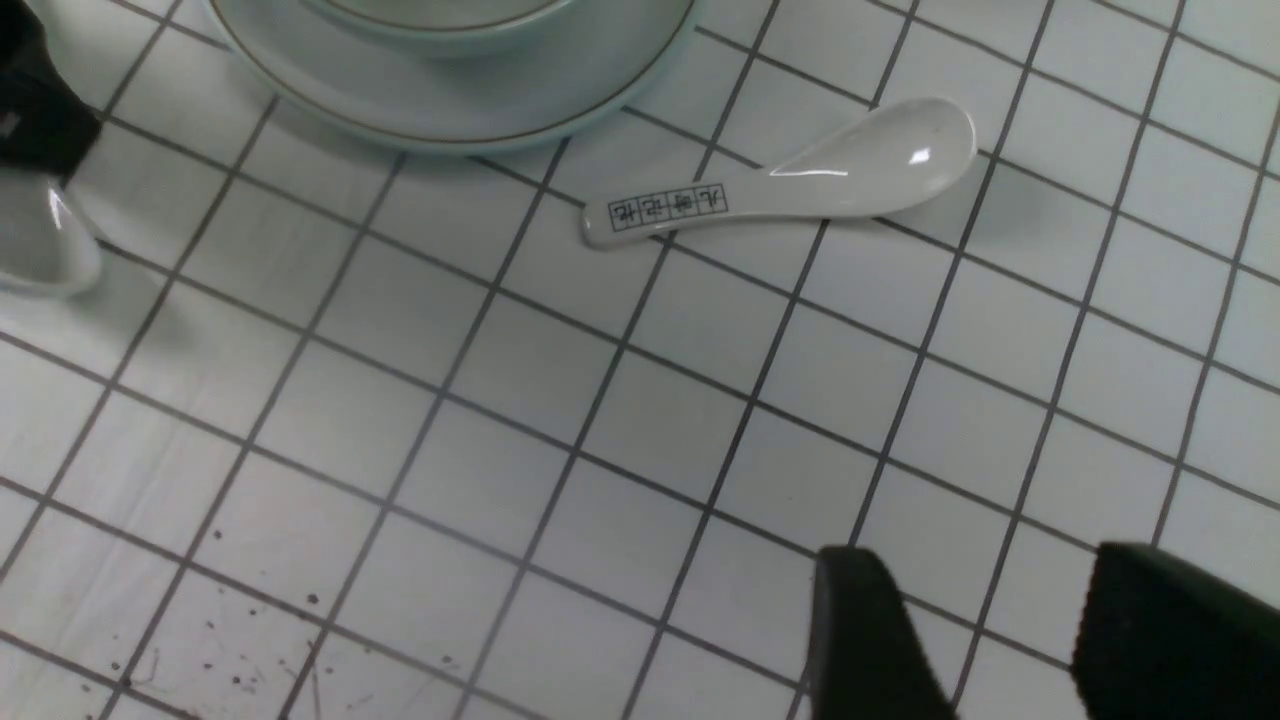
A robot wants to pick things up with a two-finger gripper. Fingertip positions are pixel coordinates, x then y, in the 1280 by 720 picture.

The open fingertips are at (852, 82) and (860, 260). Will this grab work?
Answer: Yes

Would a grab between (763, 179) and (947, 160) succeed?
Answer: No

